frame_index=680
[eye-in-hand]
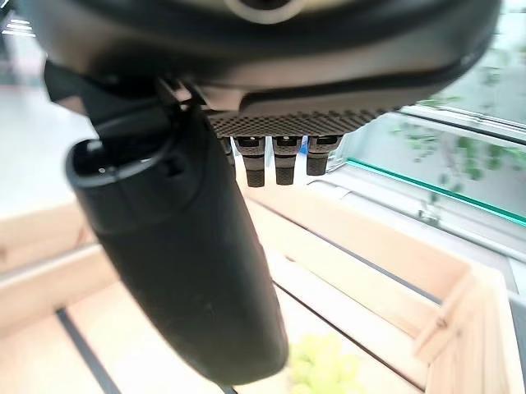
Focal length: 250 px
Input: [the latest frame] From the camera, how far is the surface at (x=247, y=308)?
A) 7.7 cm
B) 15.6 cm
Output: A)
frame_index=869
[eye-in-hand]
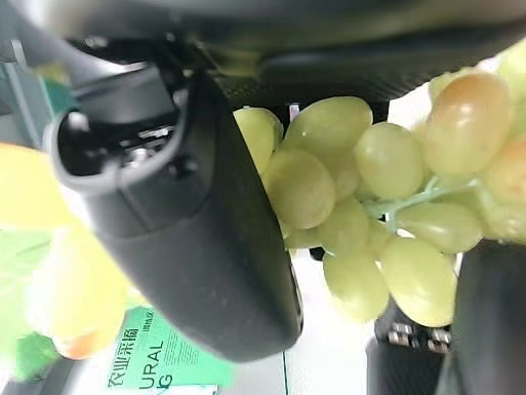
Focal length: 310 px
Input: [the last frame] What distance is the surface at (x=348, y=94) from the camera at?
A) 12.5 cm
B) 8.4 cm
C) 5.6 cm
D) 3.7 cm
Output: B)
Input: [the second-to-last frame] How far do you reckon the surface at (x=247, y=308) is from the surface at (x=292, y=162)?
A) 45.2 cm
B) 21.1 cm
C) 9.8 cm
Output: C)
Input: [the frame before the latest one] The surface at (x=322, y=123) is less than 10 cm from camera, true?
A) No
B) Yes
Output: B)
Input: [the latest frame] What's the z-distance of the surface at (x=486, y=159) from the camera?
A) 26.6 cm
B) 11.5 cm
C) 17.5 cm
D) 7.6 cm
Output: D)
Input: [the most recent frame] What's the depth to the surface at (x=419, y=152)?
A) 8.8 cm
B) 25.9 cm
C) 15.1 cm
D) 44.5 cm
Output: A)
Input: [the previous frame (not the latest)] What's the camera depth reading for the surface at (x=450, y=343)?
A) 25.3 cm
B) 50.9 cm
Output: A)
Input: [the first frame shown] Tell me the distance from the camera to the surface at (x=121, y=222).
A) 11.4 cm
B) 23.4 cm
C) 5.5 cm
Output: C)
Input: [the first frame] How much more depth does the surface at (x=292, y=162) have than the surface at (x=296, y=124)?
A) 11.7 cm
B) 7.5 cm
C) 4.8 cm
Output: B)
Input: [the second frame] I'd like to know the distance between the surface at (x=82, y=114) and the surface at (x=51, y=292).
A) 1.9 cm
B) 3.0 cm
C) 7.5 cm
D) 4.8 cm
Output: D)
